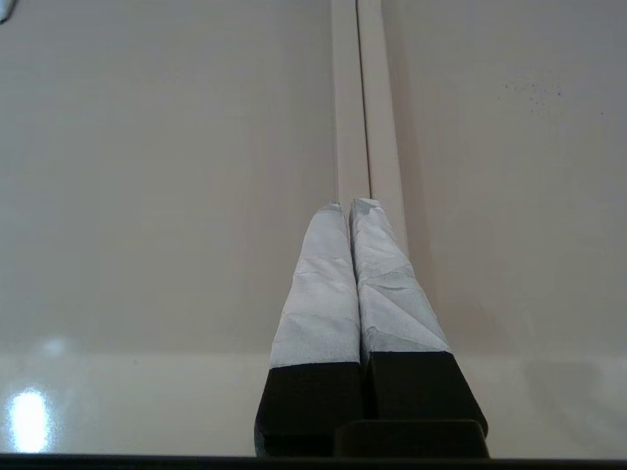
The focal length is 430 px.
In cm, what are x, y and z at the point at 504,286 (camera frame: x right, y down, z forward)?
(7.1, 1.9, 15.7)

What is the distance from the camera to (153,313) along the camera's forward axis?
0.154 metres

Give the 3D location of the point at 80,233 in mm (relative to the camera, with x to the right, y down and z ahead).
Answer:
(-92, -1, 166)

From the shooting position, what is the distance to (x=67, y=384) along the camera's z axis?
0.476ft

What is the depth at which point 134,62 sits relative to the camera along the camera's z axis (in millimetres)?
196

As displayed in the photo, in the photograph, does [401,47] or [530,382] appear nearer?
[530,382]

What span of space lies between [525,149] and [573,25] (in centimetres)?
7.5

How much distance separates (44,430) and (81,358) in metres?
0.025

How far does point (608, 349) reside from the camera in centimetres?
14.9

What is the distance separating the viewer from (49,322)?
0.153m

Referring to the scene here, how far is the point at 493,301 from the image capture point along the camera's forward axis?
155 mm

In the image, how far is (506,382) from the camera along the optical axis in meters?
0.144

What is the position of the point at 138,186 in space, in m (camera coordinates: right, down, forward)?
(-0.072, -0.020, 0.173)

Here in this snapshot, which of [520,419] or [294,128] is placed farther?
[294,128]

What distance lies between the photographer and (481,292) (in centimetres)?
15.6

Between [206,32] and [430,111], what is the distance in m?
0.112

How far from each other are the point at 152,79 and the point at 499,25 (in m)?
0.164

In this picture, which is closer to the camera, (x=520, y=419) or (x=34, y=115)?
(x=520, y=419)

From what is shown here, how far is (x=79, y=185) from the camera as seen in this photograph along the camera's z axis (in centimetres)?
17.3

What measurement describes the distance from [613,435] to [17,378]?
20.1cm

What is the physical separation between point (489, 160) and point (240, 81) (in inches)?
4.49
